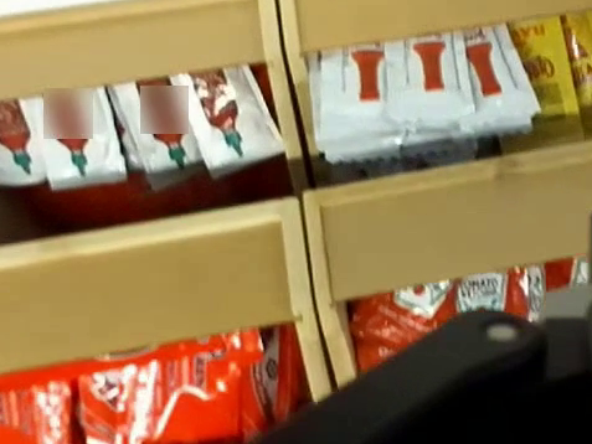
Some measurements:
Which one is more in the foreground, point (533,253) or point (549,61)?
point (533,253)
Estimate how far from the lens point (400,301) is.
0.37m
Who is nearer to the camera, point (164,438) or point (252,113)?
point (164,438)
